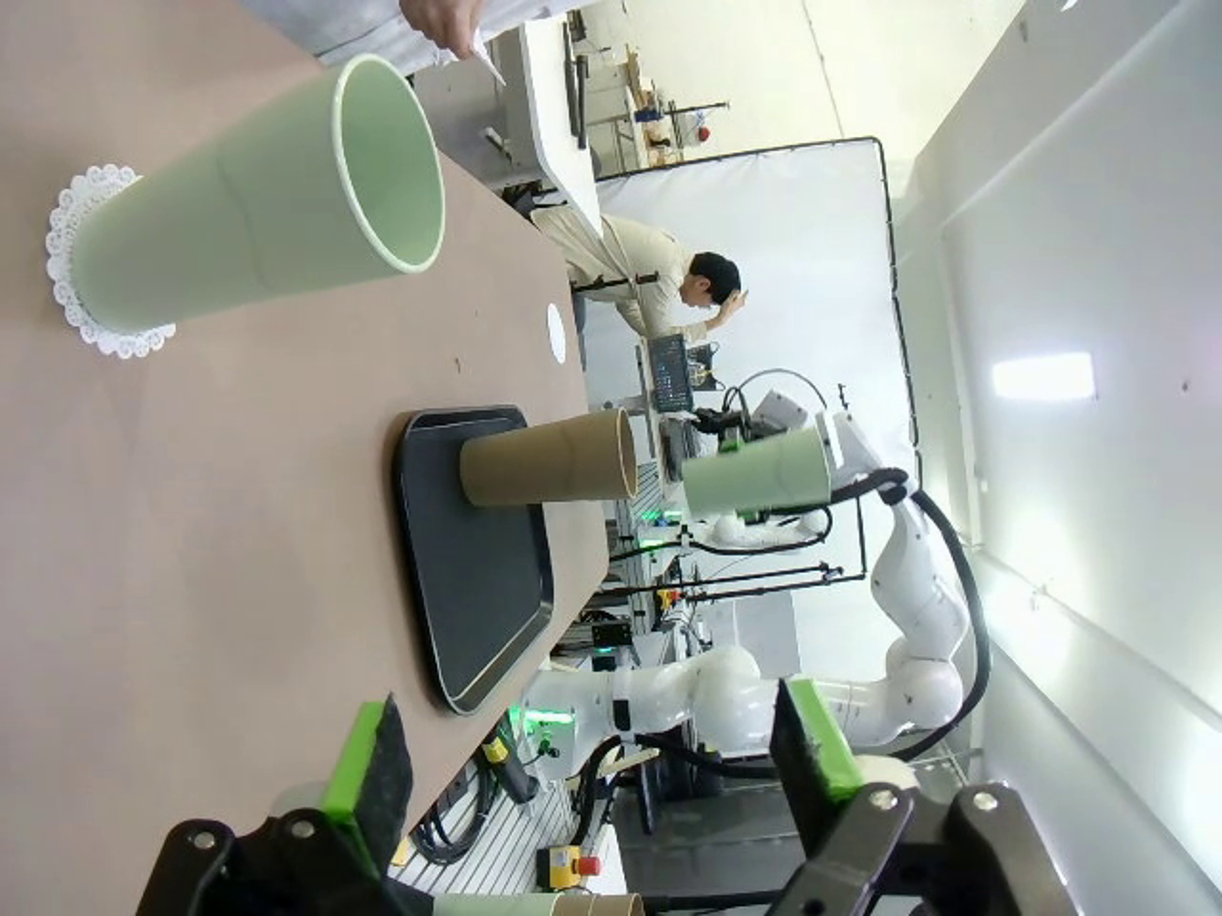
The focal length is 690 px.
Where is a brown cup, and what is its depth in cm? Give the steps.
Pixel: (575, 458)
Edge pixels: (545, 426), (550, 500)
Span in the image = sqrt((550 - 545)**2 + (500 - 426)**2) = 74 px
True span ~ 6.7 cm
Depth = focal length * true span / span in the image = 690 * 6.7 / 74 = 62.5 cm
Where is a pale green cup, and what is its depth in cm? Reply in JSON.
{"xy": [316, 195], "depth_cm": 19.8}
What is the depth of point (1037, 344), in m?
2.81
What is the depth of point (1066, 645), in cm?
268.9
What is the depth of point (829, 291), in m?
3.49
